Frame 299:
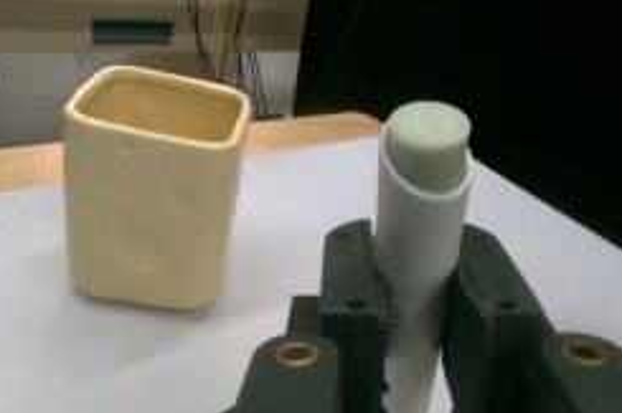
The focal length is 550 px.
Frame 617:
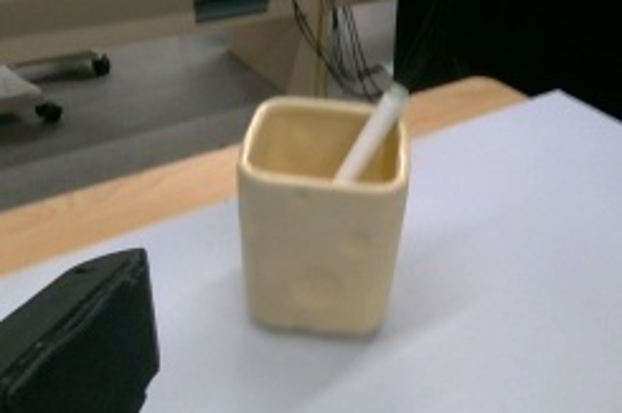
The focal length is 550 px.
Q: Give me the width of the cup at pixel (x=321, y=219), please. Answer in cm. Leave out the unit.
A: 8
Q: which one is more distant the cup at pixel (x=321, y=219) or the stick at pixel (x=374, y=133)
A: stick
